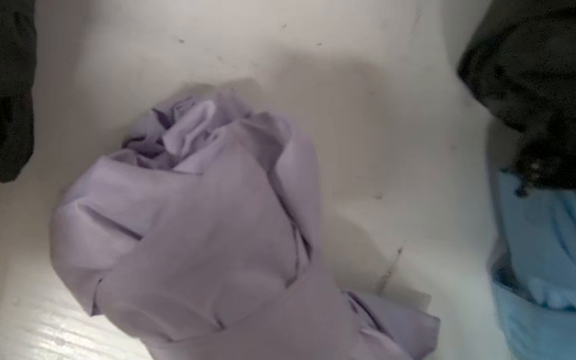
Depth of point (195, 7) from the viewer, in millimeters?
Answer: 131 mm
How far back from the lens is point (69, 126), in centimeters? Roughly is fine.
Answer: 12 cm
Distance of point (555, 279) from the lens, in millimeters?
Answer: 150 mm
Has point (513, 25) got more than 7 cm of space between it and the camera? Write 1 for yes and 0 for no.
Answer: 1
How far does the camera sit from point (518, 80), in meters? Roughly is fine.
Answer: 0.13 m
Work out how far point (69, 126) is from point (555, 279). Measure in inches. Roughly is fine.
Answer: 7 in
